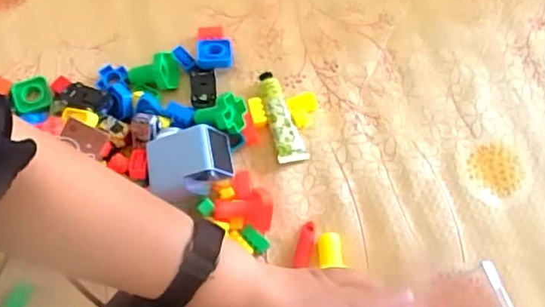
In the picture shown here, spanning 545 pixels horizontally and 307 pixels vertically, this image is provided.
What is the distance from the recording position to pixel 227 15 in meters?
0.70

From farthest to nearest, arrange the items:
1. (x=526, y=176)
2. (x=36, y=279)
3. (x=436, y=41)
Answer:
(x=436, y=41) > (x=526, y=176) > (x=36, y=279)

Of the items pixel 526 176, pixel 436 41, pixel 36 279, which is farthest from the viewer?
pixel 436 41

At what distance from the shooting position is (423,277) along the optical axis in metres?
0.57

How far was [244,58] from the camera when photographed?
674mm

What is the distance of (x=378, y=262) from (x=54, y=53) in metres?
0.47

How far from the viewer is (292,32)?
0.69m

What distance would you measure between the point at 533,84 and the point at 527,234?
0.620 feet

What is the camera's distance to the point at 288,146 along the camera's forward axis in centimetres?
61.2

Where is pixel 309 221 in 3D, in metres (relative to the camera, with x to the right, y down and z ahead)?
(0.041, 0.075, 0.593)

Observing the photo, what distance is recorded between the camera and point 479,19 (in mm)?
693

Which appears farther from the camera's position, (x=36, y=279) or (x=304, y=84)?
(x=304, y=84)

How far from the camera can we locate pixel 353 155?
2.032 feet

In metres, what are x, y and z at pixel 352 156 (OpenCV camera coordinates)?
(0.091, 0.003, 0.620)

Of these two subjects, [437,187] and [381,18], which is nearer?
[437,187]

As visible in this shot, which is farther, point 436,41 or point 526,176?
point 436,41

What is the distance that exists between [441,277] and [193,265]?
298 millimetres

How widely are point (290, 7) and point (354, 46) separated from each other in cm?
10.0

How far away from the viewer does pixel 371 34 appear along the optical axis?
0.69 meters

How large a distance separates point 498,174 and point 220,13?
39.2 centimetres

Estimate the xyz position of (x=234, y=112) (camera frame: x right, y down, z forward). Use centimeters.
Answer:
(-4.2, -4.6, 59.4)

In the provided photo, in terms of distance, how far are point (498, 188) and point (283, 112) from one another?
10.00 inches

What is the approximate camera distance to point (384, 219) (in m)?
0.59
